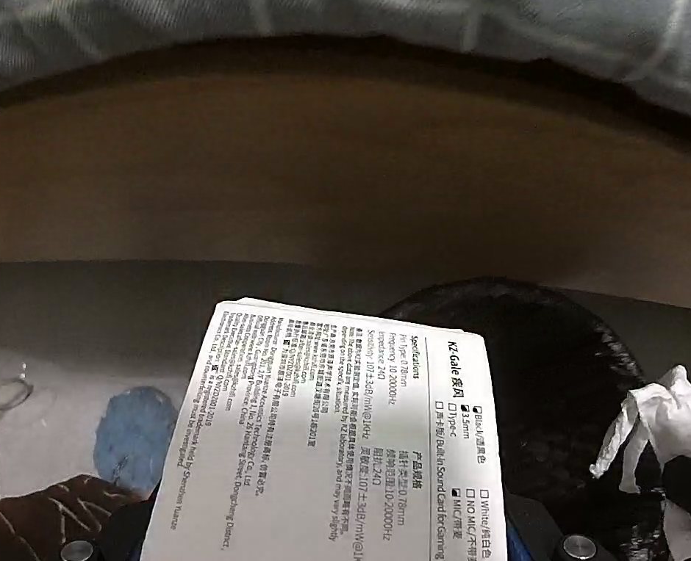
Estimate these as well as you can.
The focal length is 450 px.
Give the pixel coordinates of the white printed box. Not visible? Then just say missing. Answer: (323, 465)
